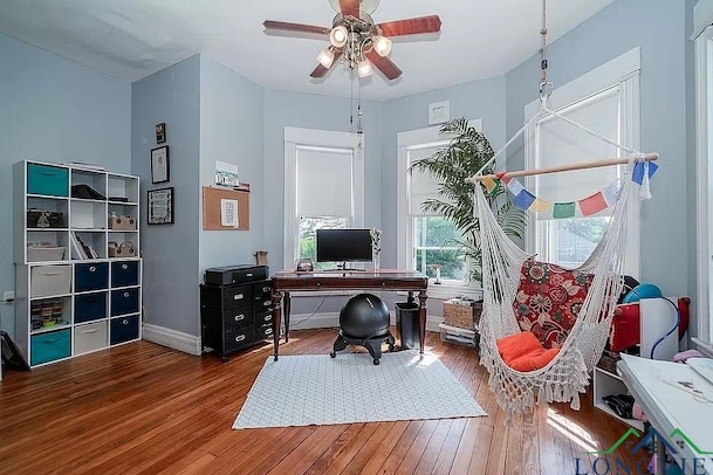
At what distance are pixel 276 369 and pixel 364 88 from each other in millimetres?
3100

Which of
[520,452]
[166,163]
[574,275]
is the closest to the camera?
[520,452]

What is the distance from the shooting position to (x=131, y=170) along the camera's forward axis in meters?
3.79

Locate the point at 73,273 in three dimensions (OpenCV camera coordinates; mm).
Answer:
(-2551, 323, 3106)

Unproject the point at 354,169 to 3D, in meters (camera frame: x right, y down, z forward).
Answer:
(-0.03, -0.84, 4.20)

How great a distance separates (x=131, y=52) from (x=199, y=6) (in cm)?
111

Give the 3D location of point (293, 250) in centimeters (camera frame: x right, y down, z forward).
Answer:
(-74, 16, 403)

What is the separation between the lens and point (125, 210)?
375cm

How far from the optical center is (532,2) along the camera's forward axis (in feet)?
8.22

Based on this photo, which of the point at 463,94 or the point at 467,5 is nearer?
the point at 467,5

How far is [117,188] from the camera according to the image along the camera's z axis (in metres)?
3.69

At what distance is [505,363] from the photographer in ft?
5.71

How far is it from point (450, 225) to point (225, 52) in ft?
9.35

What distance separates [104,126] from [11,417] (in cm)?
277

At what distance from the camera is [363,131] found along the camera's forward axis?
166 inches

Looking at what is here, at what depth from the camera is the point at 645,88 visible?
221 centimetres

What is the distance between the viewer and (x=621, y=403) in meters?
2.06

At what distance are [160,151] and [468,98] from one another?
3287 mm

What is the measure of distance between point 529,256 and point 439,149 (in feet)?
6.46

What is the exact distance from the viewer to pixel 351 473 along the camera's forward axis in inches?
63.9

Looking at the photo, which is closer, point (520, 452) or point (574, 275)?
point (520, 452)

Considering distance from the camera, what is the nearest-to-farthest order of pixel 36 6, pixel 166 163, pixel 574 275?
pixel 574 275
pixel 36 6
pixel 166 163

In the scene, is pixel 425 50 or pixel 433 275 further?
pixel 433 275
